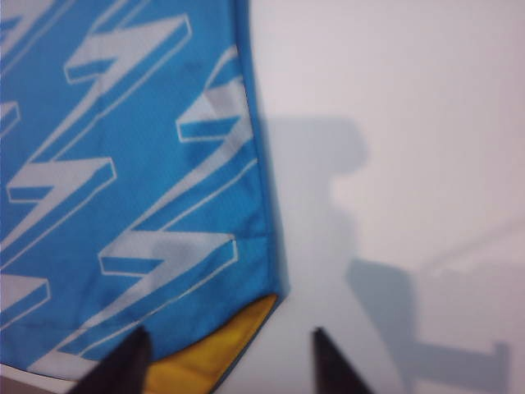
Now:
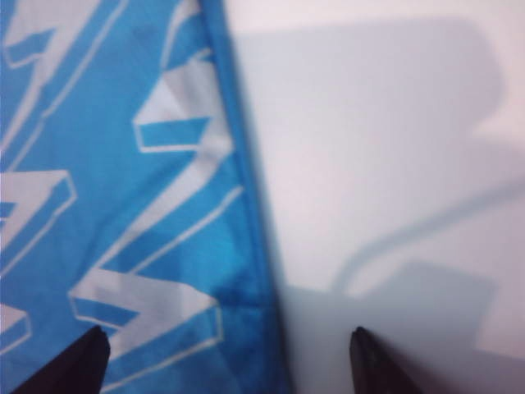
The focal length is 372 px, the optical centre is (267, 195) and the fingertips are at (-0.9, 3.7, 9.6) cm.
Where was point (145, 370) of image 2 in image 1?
[165, 303]
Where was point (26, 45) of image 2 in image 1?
[88, 68]
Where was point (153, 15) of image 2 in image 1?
[203, 55]
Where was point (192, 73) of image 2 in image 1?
[230, 90]
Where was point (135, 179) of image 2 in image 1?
[172, 161]
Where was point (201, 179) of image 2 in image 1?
[226, 157]
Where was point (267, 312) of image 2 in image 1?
[270, 238]
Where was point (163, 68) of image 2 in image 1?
[206, 87]
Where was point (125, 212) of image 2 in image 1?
[160, 185]
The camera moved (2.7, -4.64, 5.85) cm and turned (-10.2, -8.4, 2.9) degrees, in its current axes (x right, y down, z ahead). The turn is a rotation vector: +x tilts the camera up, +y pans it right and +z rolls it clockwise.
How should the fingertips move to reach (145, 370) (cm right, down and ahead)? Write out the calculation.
Same point in image 1: (165, 303)
Lens distortion: small
Without the rotation = (165, 303) rotated by (10.2, 8.4, -2.9) degrees = (228, 235)
Shift in y = 235 - 370 = -135 px
Pixels from centre = 235 - 195 = 40 px
Depth = (focal length * move down - pixels from centre * move ahead) / shift = (372 * (-4.64) - 40 * 5.85) / (-135) = (-1726.08 - 234) / (-135) = -1960.08 / (-135) = 14.5 cm
Right of the camera = (x - centre x) * depth / focal length = (145 - 267) * 14.5 / 372 = -4.8 cm
Down from the camera = (y - centre y) * depth / focal length = (370 - 195) * 14.5 / 372 = 6.8 cm
From the fingertips = (right, down, depth) - fingertips = (-4.8, 6.8, 14.5) - (-0.9, 3.7, 9.6) = (-3.9, 3.1, 4.9) cm
Would the fingertips close on that exact spot? no
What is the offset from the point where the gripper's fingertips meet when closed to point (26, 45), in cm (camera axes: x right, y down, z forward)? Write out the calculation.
Same point in image 1: (88, 68)
Lens distortion: small
Without the rotation = (88, 68) rotated by (10.2, 8.4, -2.9) degrees = (133, 7)
Shift in x = 133 - 26 = 107 px
Pixels from centre = 133 - 267 = -134 px
Depth = (focal length * move right - pixels from centre * move ahead) / shift = (372 * 2.7 - (-134) * 5.85) / 107 = (1004.4 - (-783.9)) / 107 = 1788.3 / 107 = 16.7 cm
Right of the camera = (x - centre x) * depth / focal length = (26 - 267) * 16.7 / 372 = -10.8 cm
Down from the camera = (y - centre y) * depth / focal length = (45 - 195) * 16.7 / 372 = -6.7 cm
From the fingertips = (right, down, depth) - fingertips = (-10.8, -6.7, 16.7) - (-0.9, 3.7, 9.6) = (-9.9, -10.4, 7.1) cm
Would the fingertips close on that exact spot? no
